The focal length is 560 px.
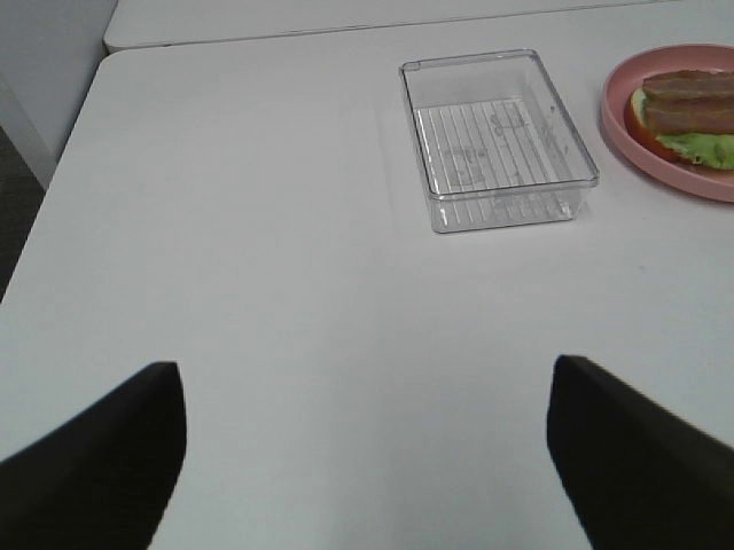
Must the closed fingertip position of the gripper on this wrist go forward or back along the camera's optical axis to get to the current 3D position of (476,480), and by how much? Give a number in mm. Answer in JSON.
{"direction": "forward", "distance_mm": 221}

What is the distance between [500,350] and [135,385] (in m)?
0.33

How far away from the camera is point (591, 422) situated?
0.334ft

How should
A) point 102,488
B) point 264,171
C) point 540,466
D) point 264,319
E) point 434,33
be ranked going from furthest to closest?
point 434,33, point 264,171, point 264,319, point 540,466, point 102,488

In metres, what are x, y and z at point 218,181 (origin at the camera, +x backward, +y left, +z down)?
(-0.530, 0.137, -0.064)

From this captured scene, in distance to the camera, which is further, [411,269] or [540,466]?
[411,269]

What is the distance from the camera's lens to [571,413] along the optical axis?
0.359 feet

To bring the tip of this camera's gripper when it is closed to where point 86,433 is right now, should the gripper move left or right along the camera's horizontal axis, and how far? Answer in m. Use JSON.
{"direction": "left", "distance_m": 0.042}

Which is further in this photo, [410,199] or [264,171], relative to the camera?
[264,171]

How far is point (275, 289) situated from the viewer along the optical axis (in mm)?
445

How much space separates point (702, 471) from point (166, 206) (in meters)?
0.49

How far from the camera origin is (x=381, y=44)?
2.202ft

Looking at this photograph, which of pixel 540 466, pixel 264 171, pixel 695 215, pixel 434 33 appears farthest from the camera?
pixel 434 33

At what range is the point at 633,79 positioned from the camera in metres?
0.58

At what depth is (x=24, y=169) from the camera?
1.922 ft

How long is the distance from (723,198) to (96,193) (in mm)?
545

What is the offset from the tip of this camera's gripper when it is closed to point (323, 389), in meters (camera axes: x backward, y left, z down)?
(-0.266, 0.028, 0.064)

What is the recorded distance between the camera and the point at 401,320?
1.378 ft

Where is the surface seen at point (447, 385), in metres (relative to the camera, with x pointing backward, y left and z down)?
(-0.384, -0.056, 0.092)

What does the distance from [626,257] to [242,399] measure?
31.1cm

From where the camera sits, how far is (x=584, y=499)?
0.11 metres

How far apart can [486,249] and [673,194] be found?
0.574ft

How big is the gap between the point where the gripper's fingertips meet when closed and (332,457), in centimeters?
25.6

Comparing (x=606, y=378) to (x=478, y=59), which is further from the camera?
(x=478, y=59)

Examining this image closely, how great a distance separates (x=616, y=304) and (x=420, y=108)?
282mm

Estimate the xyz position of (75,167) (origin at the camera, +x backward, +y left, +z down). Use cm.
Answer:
(-55.3, 28.1, -8.0)

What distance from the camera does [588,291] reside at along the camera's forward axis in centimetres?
42.9
